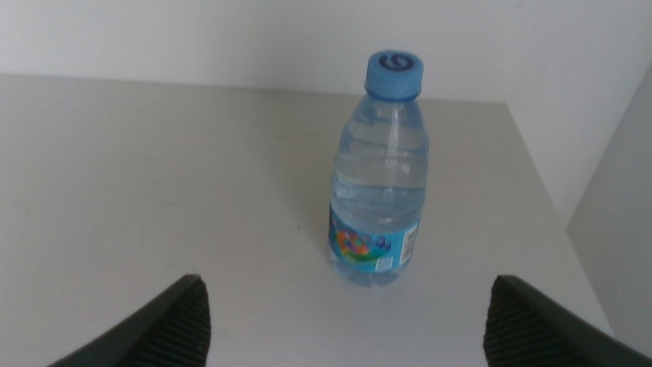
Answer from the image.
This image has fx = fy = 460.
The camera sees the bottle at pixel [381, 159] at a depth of 28 cm.
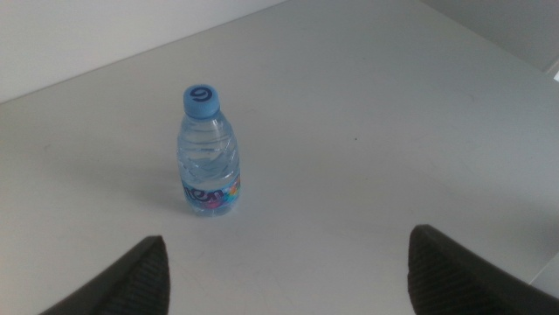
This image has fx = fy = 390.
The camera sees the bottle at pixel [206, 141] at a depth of 39 cm.
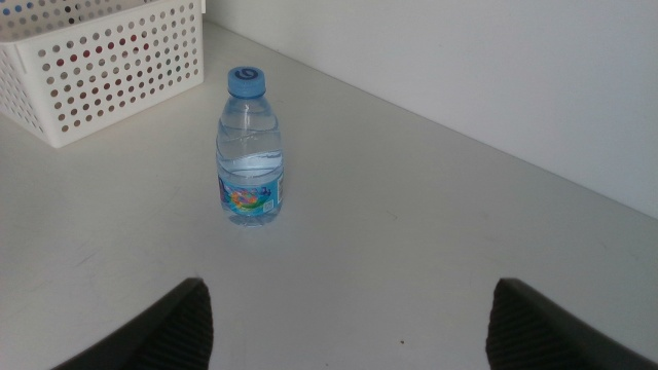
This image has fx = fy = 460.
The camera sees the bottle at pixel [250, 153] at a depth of 42 cm.
